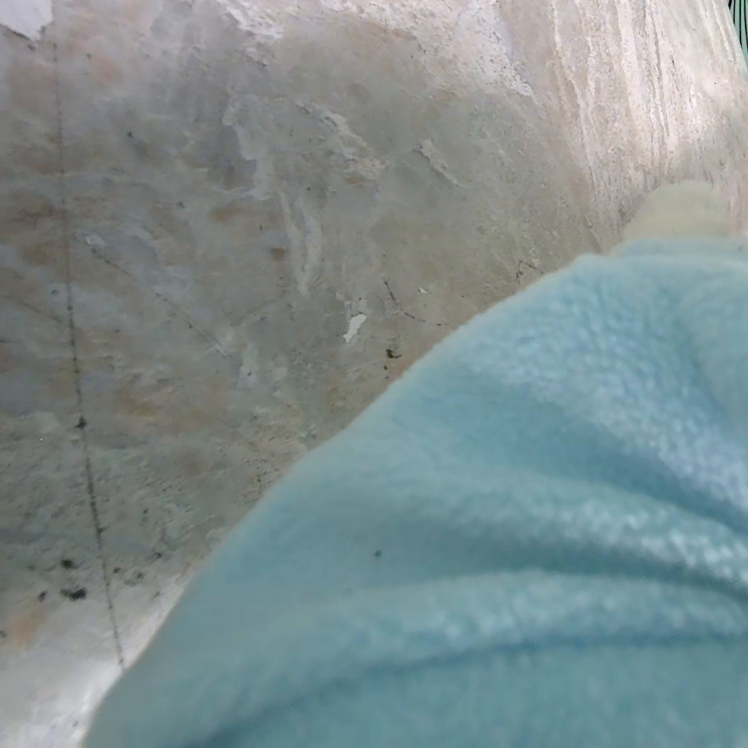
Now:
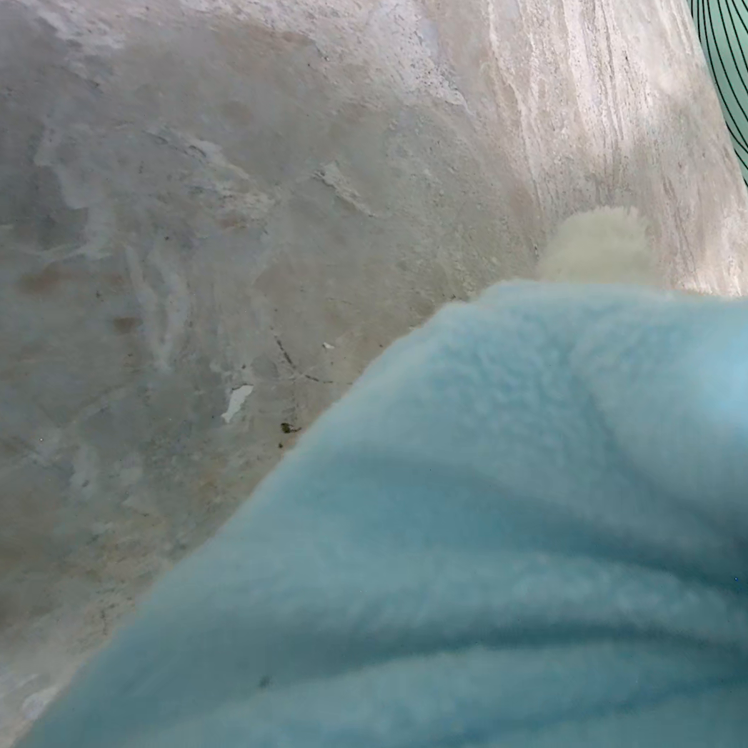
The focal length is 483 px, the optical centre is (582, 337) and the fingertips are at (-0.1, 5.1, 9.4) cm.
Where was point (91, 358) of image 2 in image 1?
[255, 277]
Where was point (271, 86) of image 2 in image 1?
[383, 73]
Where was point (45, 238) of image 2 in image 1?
[227, 181]
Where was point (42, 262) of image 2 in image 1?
[225, 199]
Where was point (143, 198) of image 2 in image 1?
[292, 155]
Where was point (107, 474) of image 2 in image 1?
[264, 369]
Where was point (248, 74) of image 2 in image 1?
[368, 62]
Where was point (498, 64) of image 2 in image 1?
[561, 62]
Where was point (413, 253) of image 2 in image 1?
[489, 220]
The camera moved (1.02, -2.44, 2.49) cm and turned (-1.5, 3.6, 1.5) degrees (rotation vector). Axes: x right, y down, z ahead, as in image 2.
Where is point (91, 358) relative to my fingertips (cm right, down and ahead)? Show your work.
Same point in image 1: (255, 277)
Lens distortion: small
Without the rotation = (255, 277) rotated by (1.5, -3.6, -1.5) degrees = (206, 270)
Disparity in x = 206 - 91 = 115 px
Pixels from centre = 206 - 582 = -376 px
Depth = (focal length × move right - pixels from centre × move ahead) / disparity = (483 × 1.02 - (-376) × 2.49) / 115 = (492.66 - (-936.24)) / 115 = 1428.9 / 115 = 12.4 cm
Right of the camera = (x - centre x) × depth / focal length = (91 - 582) × 12.4 / 483 = -12.6 cm
Down from the camera = (y - centre y) × depth / focal length = (358 - 337) × 12.4 / 483 = 0.5 cm
Offset = (right, down, depth) - fingertips = (-12.6, 0.5, 12.4) - (-0.1, 5.1, 9.4) = (-12.5, -4.6, 3.0) cm
Would closing now pinch that exact spot? no
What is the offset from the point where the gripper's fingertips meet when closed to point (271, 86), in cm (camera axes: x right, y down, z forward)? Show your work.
Same point in image 1: (383, 73)
Lens distortion: small
Without the rotation = (383, 73) rotated by (1.5, -3.6, -1.5) degrees = (336, 54)
Disparity in x = 336 - 271 = 65 px
Pixels from centre = 336 - 582 = -246 px
Depth = (focal length × move right - pixels from centre × move ahead) / disparity = (483 × 1.02 - (-246) × 2.49) / 65 = (492.66 - (-612.54)) / 65 = 1105.2 / 65 = 17.0 cm
Right of the camera ≈ -11.0 cm
Down from the camera ≈ -8.3 cm
Offset = (right, down, depth) - fingertips = (-11.0, -8.3, 17.0) - (-0.1, 5.1, 9.4) = (-10.9, -13.4, 7.6) cm
Would closing now pinch that exact spot? no
